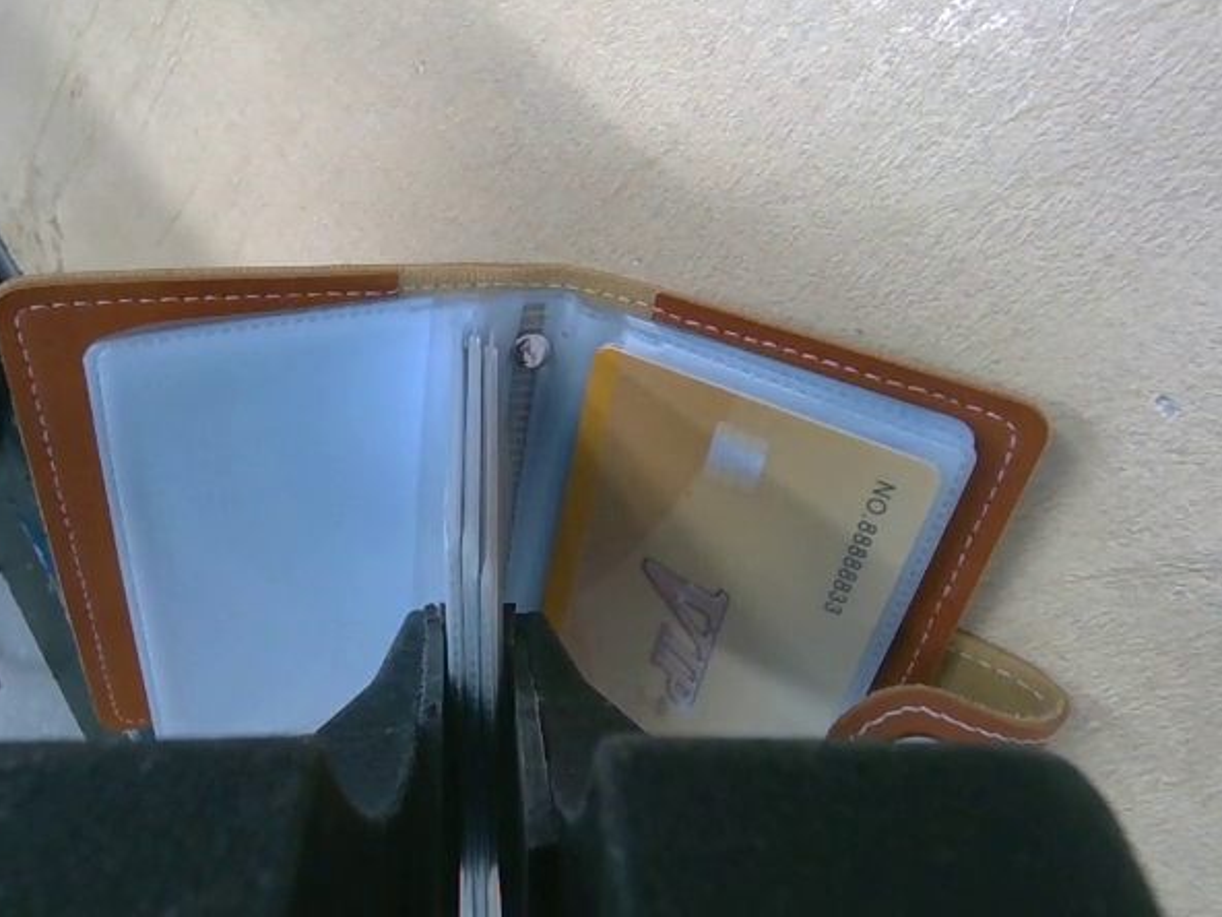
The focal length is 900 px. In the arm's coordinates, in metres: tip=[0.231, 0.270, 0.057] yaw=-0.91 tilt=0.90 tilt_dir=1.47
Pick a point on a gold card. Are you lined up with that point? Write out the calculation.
Gold card: at (744, 519)
Going straight down, the gripper lands at: (534, 569)
Error right in the image ≈ 0.034 m
Error up in the image ≈ 0.015 m
Image right, in the arm's axes = (cos(yaw), sin(yaw)) = (cos(-0.91), sin(-0.91)) = (0.614, -0.790)
Image up, in the arm's axes = (-sin(yaw), cos(yaw)) = (0.790, 0.614)
Move = error right * image right + error up * image up = 0.034 * (0.614, -0.790) + 0.015 * (0.790, 0.614) = (0.033, -0.018) m
Goal = tip + move = (0.231, 0.270) + (0.033, -0.018) = (0.264, 0.252) m
Length of the move = sqrt(0.033^2 + (-0.018)^2) = 0.038 m
Lined up (within 0.02 m)? 0.038 >= 0.02, so no
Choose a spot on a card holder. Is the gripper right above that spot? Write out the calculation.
Card holder: at (203, 571)
Going straight down, the gripper lands at: (534, 569)
Error right in the image ≈ -0.031 m
Error up in the image ≈ 0.005 m
Image right, in the arm's axes = (cos(yaw), sin(yaw)) = (cos(-0.91), sin(-0.91)) = (0.614, -0.790)
Image up, in the arm's axes = (-sin(yaw), cos(yaw)) = (0.790, 0.614)
Move = error right * image right + error up * image up = -0.031 * (0.614, -0.790) + 0.005 * (0.790, 0.614) = (-0.015, 0.028) m
Goal = tip + move = (0.231, 0.270) + (-0.015, 0.028) = (0.216, 0.298) m
Length of the move = sqrt((-0.015)^2 + 0.028^2) = 0.032 m
Lined up (within 0.02 m)? 0.032 >= 0.02, so no
